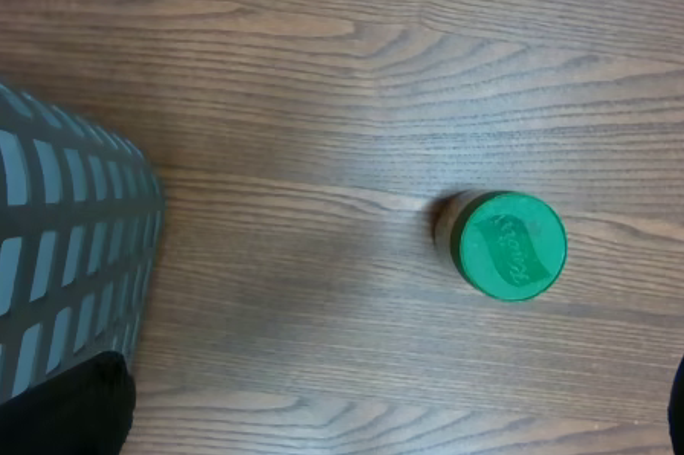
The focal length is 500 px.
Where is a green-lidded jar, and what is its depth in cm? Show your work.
Location: (500, 232)
Edges: (501, 191), (501, 300)
Apparent size = 300 - 191 = 109 px
Physical size ~ 6.4 cm
Depth = focal length * physical size / apparent size = 500 * 6.4 / 109 = 29.4 cm
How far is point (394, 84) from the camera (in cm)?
36.9
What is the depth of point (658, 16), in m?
0.378
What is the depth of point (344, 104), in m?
0.367
